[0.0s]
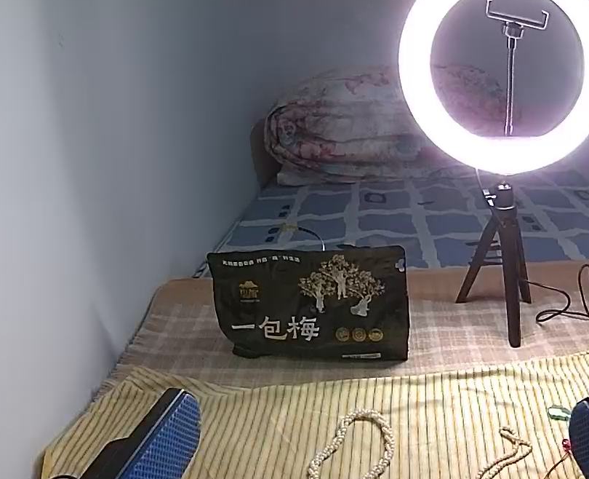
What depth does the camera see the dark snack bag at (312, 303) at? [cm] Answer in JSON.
{"value_cm": 52.5}
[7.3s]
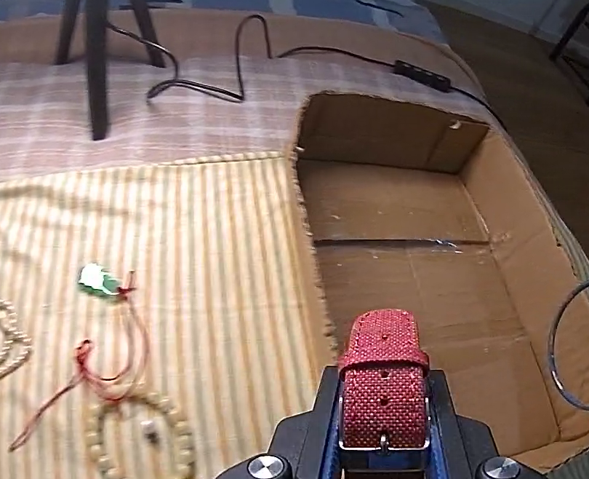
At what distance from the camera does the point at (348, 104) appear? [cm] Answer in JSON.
{"value_cm": 31.0}
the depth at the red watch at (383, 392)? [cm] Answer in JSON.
{"value_cm": 9.4}
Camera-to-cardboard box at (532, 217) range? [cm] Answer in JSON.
{"value_cm": 29.2}
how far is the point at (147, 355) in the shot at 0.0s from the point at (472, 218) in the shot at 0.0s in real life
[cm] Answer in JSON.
{"value_cm": 74.2}
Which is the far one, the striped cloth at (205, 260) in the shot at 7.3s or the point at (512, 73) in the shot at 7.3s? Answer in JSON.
{"value": "point at (512, 73) in the shot at 7.3s"}
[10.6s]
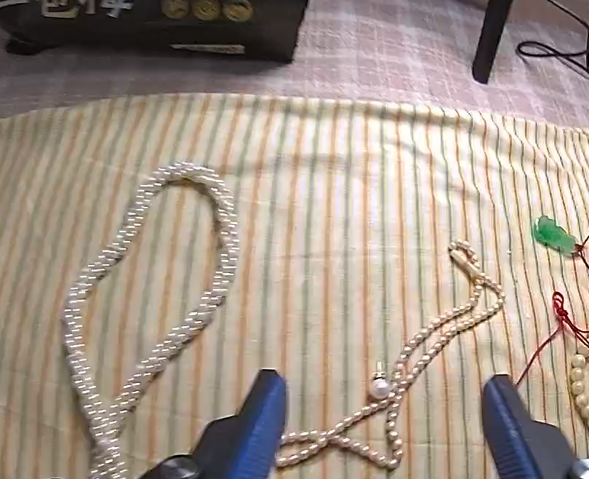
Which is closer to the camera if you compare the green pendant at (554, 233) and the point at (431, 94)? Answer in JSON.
{"value": "green pendant at (554, 233)"}
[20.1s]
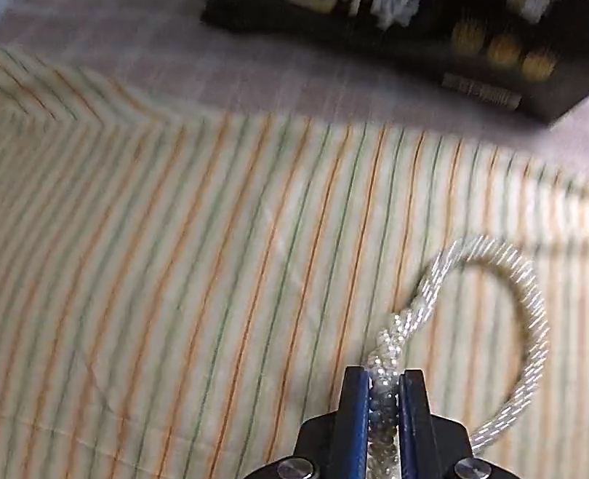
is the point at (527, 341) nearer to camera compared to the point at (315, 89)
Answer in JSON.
{"value": true}
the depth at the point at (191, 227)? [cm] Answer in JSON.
{"value_cm": 18.3}
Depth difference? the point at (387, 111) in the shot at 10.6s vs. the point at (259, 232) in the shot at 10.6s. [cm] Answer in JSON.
{"value_cm": 3.9}
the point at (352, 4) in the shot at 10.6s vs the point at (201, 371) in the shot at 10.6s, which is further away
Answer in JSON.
{"value": "point at (352, 4) in the shot at 10.6s"}
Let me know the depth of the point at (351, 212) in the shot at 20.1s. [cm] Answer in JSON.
{"value_cm": 19.1}
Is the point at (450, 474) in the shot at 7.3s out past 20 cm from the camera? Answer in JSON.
{"value": false}
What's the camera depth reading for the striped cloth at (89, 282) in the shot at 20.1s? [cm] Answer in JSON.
{"value_cm": 17.0}
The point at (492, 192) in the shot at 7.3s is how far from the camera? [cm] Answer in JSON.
{"value_cm": 33.4}
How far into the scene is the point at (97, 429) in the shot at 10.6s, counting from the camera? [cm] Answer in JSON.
{"value_cm": 16.1}
